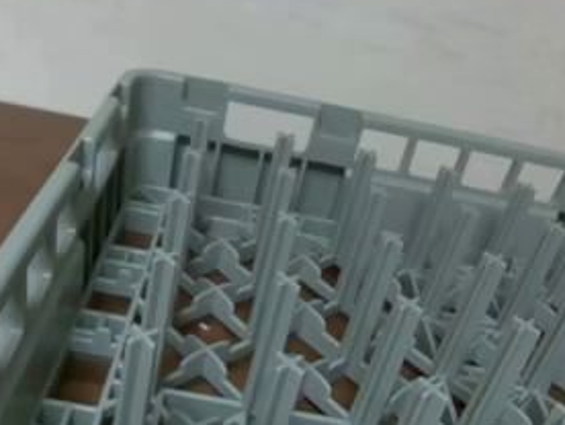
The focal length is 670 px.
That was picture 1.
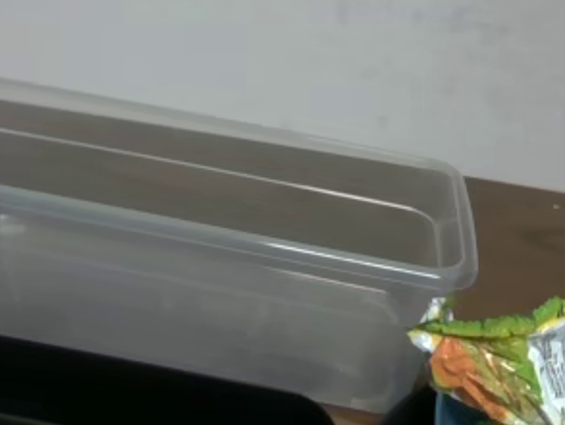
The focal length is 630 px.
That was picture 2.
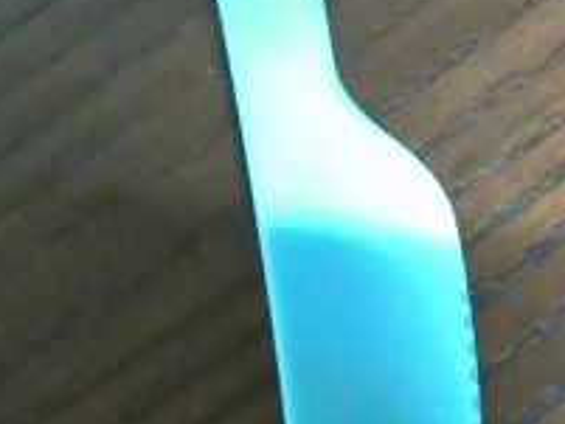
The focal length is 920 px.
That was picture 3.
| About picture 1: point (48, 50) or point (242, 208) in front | Point (242, 208) |
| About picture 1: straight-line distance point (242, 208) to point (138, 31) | 0.20 meters |
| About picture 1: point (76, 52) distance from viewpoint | 0.58 meters |
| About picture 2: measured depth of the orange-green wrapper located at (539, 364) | 0.26 meters |
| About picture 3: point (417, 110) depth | 0.11 meters |
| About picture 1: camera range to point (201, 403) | 0.31 meters |
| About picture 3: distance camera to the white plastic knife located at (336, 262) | 0.10 meters |
